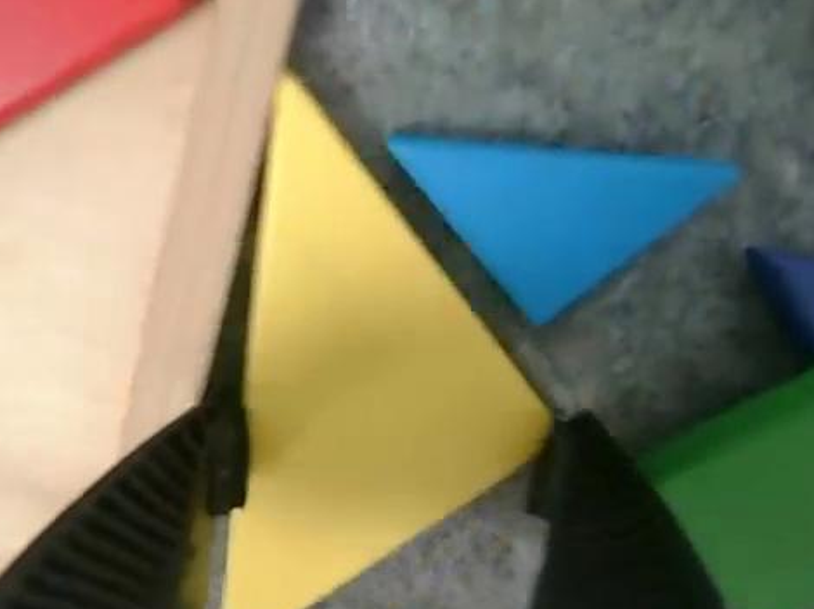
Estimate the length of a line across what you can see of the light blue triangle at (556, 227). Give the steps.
Actual span ≈ 2.4 cm
Edge pixels: (549, 320), (563, 147)
Apparent span = sqrt((563 - 549)^2 + (320 - 147)^2) = 174 px
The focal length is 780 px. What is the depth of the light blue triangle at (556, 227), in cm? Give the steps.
Depth = focal length * actual span / apparent span = 780 * 2.4 / 174 = 10.8 cm
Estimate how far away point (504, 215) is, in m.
0.11
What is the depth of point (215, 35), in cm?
9.9
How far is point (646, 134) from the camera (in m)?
0.11
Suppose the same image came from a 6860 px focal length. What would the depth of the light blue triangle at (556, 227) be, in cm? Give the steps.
Depth = focal length * actual span / apparent span = 6860 * 2.4 / 174 = 94.6 cm
